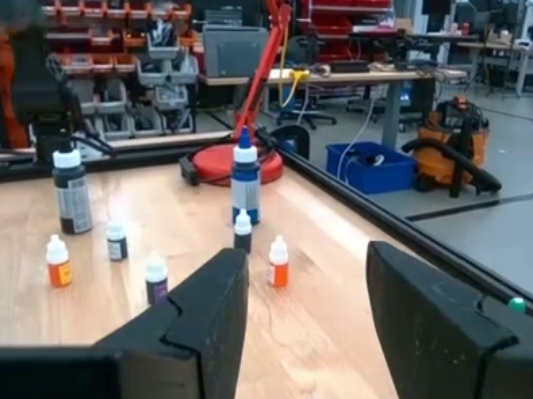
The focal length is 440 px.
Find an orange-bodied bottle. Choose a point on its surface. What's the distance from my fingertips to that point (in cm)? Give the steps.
Where the fingertips would meet: pixel (308, 257), depth ≈ 10.9 cm
Orange-bodied bottle: pixel (277, 271), depth ≈ 41.0 cm
Forward = object depth - fingertip depth = 41.0 - 10.9 = 30.1 cm
Right of the fingertips ≈ 0.1 cm
Down from the fingertips ≈ 6.4 cm
Total distance = √(forward² + right² + down²) = √(30.1² + 0.1² + 6.4²) = 30.8 cm
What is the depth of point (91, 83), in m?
2.31
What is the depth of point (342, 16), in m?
3.59
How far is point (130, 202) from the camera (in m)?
0.60
